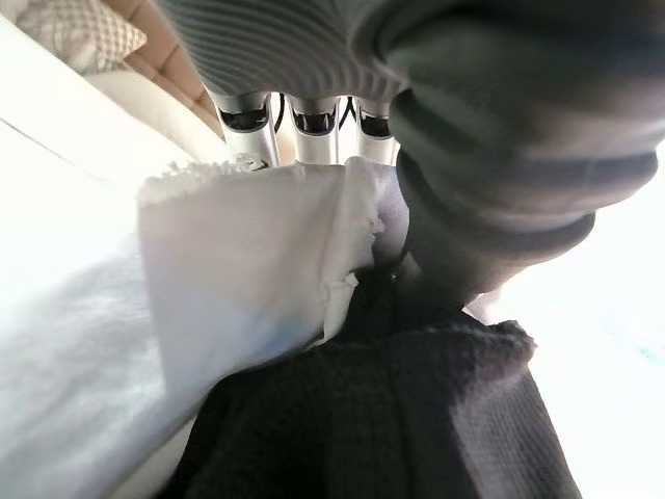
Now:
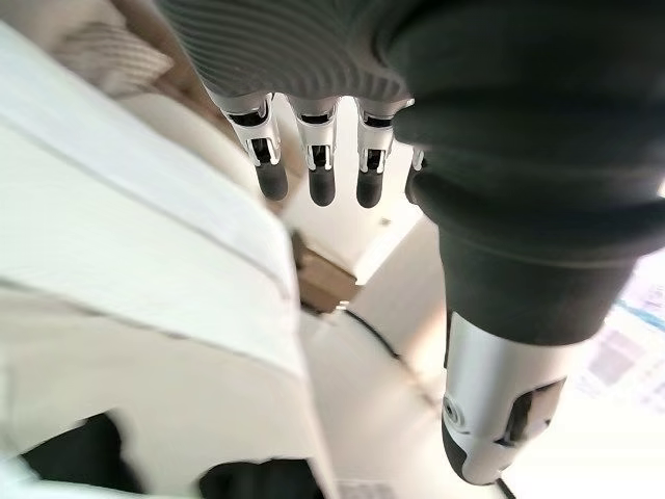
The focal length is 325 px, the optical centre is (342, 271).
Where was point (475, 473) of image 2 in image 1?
moved
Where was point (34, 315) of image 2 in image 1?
out of view
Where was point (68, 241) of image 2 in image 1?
[25, 229]
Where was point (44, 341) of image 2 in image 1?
out of view
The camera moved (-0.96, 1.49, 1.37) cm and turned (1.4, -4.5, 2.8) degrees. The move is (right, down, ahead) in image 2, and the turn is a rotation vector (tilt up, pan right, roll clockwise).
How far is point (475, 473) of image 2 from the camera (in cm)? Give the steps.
Match in image 1: it moved, so can't triangulate
Depth by eye: about 8.1 cm
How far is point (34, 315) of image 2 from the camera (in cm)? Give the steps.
Match in image 1: out of view, so can't triangulate
Depth by eye: about 31.6 cm
